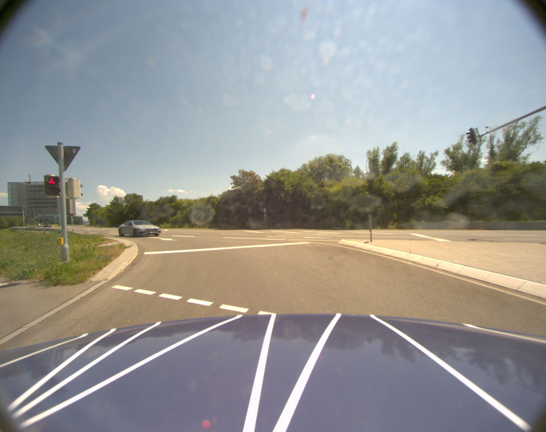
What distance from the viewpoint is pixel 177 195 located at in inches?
1944

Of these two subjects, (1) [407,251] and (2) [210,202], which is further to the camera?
(2) [210,202]

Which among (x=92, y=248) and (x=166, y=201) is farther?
(x=166, y=201)

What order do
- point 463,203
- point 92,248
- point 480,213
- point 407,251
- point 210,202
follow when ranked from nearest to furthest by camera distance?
1. point 407,251
2. point 92,248
3. point 480,213
4. point 463,203
5. point 210,202

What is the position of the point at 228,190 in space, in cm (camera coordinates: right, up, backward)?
(-816, 502, -3464)

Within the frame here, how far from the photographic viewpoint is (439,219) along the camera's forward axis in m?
23.1

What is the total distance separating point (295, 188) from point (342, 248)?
2296 cm

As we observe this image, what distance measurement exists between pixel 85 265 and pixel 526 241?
20.1 metres

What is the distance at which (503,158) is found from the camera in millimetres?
27430

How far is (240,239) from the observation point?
44.3 ft

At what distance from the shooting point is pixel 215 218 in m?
38.6

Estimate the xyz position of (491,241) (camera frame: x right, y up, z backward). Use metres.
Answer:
(12.00, -1.27, -10.60)

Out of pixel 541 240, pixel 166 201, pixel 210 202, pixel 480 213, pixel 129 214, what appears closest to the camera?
pixel 541 240

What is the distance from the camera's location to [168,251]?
905cm

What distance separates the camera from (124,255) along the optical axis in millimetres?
7772

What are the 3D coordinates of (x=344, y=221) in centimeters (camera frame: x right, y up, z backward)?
(1007, -48, -2741)

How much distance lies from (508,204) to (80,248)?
37.4 meters

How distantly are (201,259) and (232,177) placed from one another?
27.8 metres

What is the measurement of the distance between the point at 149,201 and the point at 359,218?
5392 cm

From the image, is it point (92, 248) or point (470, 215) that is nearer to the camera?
point (92, 248)

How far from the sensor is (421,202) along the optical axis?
2439cm

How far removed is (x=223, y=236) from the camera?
55.0ft

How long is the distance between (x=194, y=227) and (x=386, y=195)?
35.2 meters
